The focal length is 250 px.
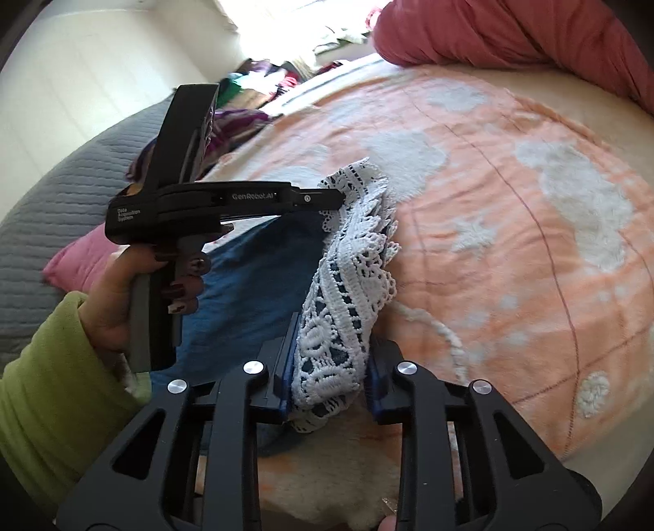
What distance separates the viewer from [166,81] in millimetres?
1512

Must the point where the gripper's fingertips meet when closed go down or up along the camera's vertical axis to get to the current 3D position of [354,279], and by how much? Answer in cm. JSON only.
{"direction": "up", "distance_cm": 2.8}

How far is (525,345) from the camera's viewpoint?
83 millimetres

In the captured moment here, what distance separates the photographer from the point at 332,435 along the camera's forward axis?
0.108 m

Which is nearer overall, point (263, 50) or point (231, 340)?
point (231, 340)

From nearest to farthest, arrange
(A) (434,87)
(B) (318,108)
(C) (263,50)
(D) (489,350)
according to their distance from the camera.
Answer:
(D) (489,350), (A) (434,87), (B) (318,108), (C) (263,50)

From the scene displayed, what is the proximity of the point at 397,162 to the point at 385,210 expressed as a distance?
12.1cm

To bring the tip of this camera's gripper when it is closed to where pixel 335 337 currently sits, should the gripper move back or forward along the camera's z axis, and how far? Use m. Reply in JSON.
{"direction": "back", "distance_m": 0.035}

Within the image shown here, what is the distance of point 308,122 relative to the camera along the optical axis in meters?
0.568

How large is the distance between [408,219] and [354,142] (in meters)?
0.226

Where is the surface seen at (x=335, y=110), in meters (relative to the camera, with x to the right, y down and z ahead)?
(0.023, -0.368, 0.539)

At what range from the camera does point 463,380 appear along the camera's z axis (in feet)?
0.307

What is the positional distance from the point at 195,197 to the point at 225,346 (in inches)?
4.58

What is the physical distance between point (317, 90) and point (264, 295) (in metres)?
1.127

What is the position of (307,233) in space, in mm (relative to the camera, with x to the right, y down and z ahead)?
(-16, -23, 213)

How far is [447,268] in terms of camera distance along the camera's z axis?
0.137 metres

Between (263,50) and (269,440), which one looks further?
(263,50)

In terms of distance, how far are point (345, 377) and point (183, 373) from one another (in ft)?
0.561

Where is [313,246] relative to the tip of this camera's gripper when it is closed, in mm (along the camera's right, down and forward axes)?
(-12, -47, 71)

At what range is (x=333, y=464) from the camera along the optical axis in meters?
0.098

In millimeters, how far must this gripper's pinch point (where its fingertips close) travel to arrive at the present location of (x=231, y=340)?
92

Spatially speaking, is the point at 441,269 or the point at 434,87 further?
the point at 434,87

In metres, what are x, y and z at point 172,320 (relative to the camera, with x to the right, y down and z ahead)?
(-0.111, 0.043, 0.154)

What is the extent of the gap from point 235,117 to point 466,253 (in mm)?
974

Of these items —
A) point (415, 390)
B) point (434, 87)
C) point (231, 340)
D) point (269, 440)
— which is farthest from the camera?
point (434, 87)

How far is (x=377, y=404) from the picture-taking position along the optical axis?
6.8 cm

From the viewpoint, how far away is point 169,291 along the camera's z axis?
0.148 meters
